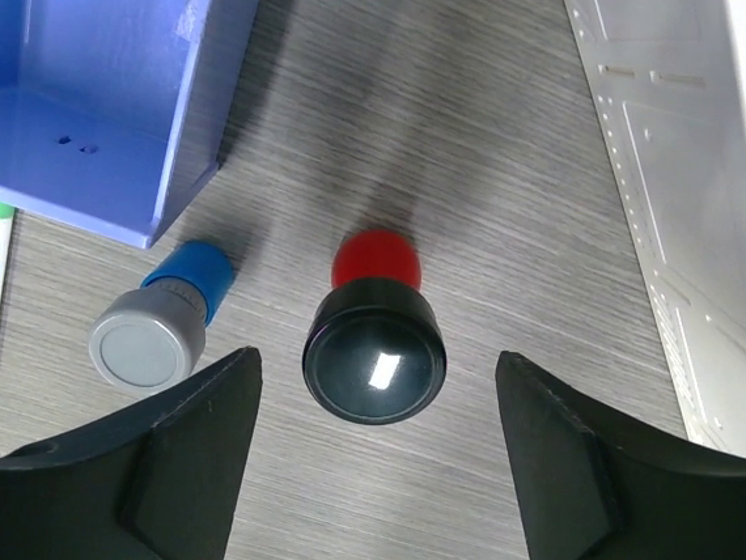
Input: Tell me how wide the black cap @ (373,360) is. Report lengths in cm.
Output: The black cap @ (373,360) has a width of 3.9cm.
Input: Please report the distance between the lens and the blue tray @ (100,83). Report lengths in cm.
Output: Relative to the camera, the blue tray @ (100,83) sits at a depth of 17.8cm.
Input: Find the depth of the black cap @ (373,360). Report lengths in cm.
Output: Seen from the camera, the black cap @ (373,360) lies at a depth of 14.4cm.
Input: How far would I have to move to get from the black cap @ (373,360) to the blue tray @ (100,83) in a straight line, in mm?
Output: The real-world distance between the black cap @ (373,360) and the blue tray @ (100,83) is approximately 138mm.
